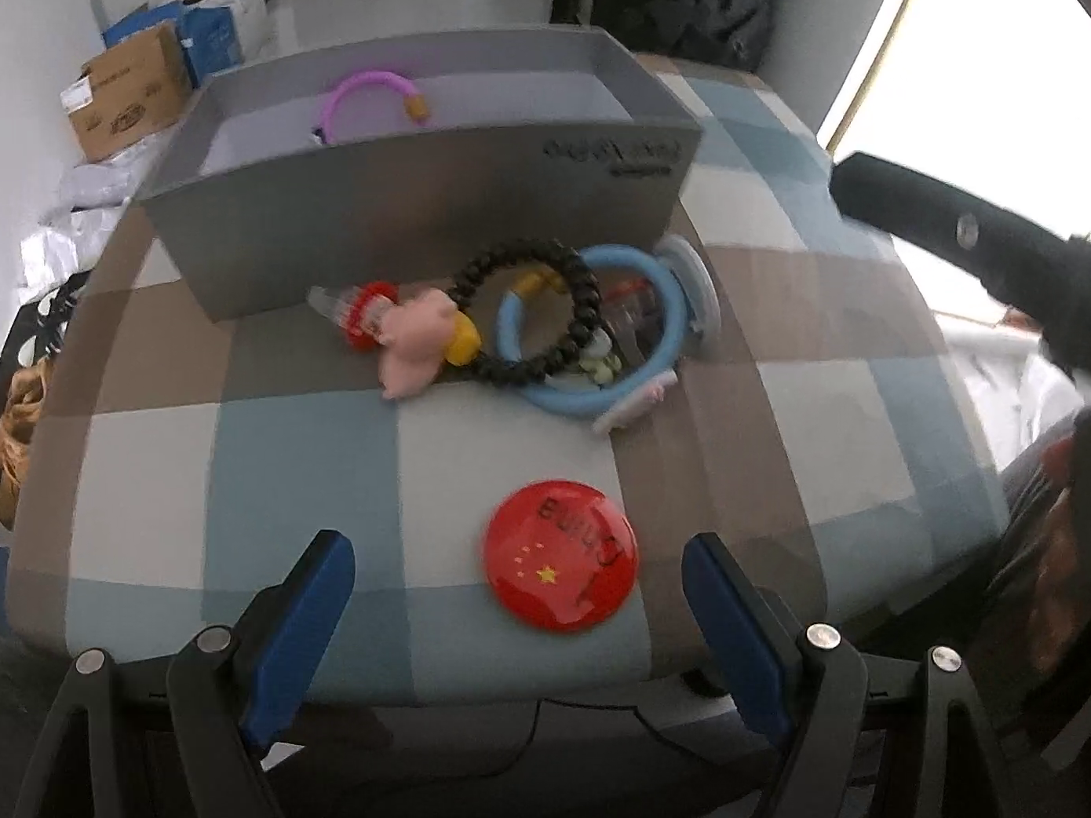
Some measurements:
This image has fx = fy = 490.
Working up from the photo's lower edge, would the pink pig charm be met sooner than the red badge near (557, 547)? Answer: No.
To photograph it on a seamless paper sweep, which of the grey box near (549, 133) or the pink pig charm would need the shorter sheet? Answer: The pink pig charm.
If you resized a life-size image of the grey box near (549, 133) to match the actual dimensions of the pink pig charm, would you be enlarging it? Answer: No.
